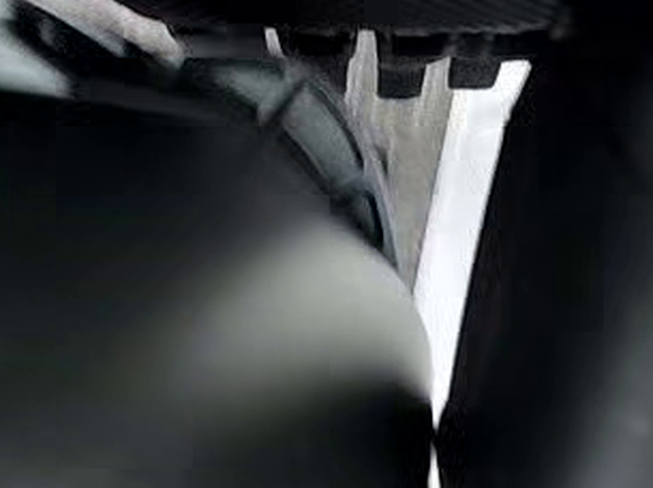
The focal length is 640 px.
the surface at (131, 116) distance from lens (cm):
12
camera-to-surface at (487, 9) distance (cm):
6
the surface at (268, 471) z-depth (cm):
7
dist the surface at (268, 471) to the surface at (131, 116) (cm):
8
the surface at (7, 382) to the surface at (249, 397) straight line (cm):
2
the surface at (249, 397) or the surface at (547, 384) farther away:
surface at (249, 397)
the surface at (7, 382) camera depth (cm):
6
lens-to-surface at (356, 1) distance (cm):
6
